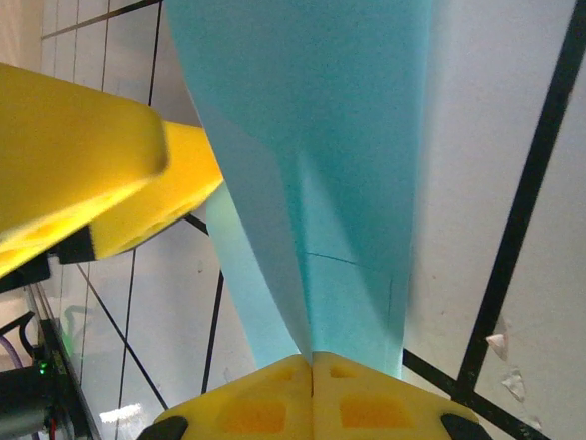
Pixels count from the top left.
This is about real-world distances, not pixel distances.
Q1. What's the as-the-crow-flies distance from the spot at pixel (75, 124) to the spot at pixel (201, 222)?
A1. 3.8 in

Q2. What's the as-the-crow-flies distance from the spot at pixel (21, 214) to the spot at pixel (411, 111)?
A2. 3.3 in

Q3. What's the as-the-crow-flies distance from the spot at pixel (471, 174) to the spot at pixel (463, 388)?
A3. 1.8 in

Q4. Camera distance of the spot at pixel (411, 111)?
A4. 3.6 in

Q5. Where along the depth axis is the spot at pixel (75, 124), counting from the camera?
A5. 3.1 in

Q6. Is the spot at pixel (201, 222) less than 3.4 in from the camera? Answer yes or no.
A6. No

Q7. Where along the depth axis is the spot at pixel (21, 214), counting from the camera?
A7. 2.8 in

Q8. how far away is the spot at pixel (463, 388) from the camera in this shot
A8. 3.2 in

